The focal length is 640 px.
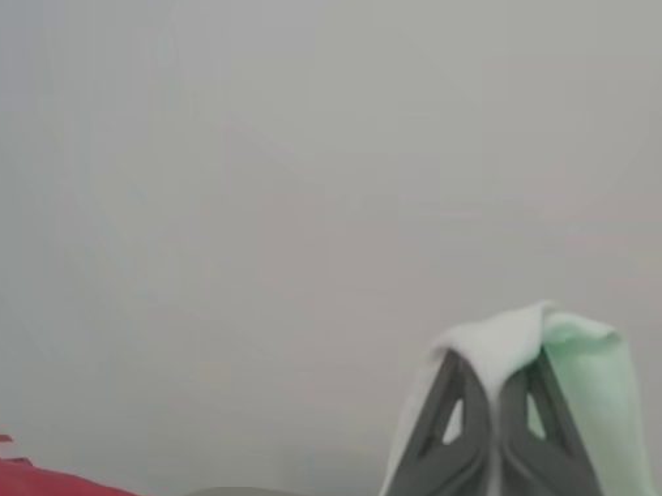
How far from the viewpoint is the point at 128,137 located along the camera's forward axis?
0.789 m

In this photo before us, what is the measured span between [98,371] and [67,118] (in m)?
0.357

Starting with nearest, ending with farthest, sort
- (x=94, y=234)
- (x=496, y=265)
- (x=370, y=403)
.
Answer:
(x=496, y=265) < (x=370, y=403) < (x=94, y=234)

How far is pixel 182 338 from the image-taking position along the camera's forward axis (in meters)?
0.897

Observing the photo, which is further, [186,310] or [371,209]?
[186,310]

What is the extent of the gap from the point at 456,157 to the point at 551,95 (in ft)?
0.346

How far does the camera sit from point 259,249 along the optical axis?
752mm

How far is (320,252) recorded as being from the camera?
705 mm

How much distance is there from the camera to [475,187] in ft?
1.868

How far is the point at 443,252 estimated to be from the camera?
61.8 centimetres

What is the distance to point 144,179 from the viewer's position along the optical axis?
2.643 ft

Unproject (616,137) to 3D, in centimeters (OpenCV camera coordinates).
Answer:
(22.3, -8.8, 47.8)

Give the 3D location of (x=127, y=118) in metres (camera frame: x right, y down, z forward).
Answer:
(-0.218, -0.143, 0.777)

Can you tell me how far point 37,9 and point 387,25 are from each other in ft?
1.414

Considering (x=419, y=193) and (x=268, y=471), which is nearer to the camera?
(x=419, y=193)

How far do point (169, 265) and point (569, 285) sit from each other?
1.633ft

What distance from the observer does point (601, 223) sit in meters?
0.514

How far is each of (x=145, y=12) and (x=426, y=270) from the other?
38.2 cm

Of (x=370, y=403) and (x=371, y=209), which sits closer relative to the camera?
(x=371, y=209)

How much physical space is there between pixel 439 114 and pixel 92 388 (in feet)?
2.242

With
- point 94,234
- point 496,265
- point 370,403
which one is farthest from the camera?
point 94,234

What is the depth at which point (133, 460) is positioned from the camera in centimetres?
99.8

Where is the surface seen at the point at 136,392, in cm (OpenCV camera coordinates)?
(-26.2, 20.1, 98.2)
